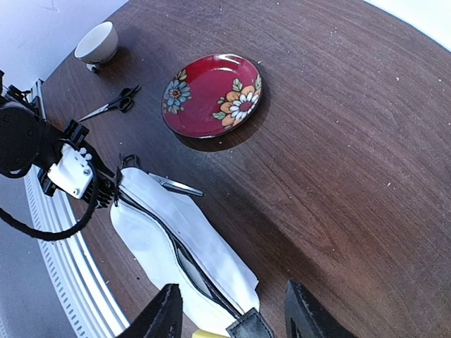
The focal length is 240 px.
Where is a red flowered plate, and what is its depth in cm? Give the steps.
Position in the image: (215, 95)
Edges: (166, 124), (256, 68)
Apparent span = √((256 − 166)² + (124 − 68)²) = 106 px
Real span ≈ 15.7 cm
Distance = focal length × real span ÷ apparent span = 240 × 15.7 ÷ 106 = 35.5 cm
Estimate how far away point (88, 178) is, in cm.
22.2
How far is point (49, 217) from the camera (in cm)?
37.6
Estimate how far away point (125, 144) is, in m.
0.379
